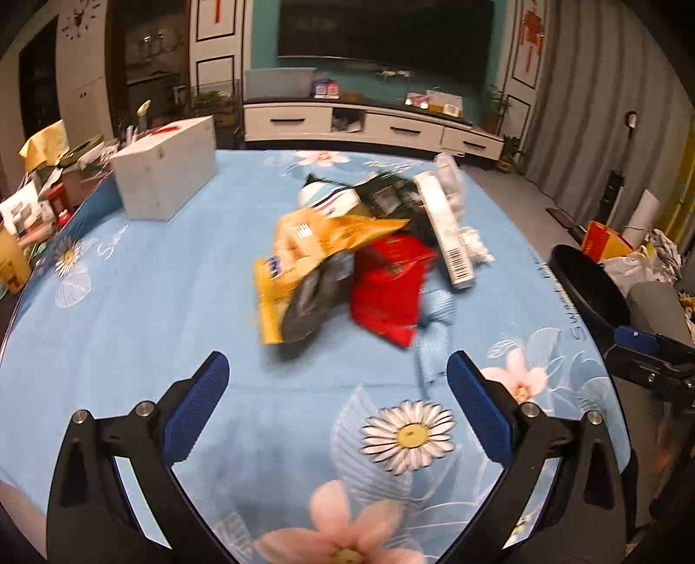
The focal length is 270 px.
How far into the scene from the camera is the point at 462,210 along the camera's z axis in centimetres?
31.0

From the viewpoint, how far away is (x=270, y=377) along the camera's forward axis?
0.641 feet

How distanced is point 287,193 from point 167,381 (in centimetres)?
32.2

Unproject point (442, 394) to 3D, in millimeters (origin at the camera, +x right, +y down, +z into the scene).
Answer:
(87, 95, 193)

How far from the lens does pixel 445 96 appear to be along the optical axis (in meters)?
1.693

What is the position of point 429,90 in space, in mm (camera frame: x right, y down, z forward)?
(754, -1532, 1676)

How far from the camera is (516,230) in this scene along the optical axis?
400 mm

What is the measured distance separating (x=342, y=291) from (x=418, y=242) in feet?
0.332

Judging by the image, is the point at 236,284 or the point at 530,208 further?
the point at 530,208

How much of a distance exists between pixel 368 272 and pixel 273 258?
0.081 meters

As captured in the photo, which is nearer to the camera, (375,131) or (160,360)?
(160,360)

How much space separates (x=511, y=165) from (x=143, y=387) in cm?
287.0

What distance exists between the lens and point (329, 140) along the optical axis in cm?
172.5

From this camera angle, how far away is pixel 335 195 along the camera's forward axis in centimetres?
29.1

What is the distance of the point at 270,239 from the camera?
1.041 ft

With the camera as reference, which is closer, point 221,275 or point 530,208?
point 221,275

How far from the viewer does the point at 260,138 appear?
163.4cm

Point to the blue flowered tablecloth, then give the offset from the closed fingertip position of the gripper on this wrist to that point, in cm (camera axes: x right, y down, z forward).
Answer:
(143, 304), offset (-20.4, -0.8, 9.9)
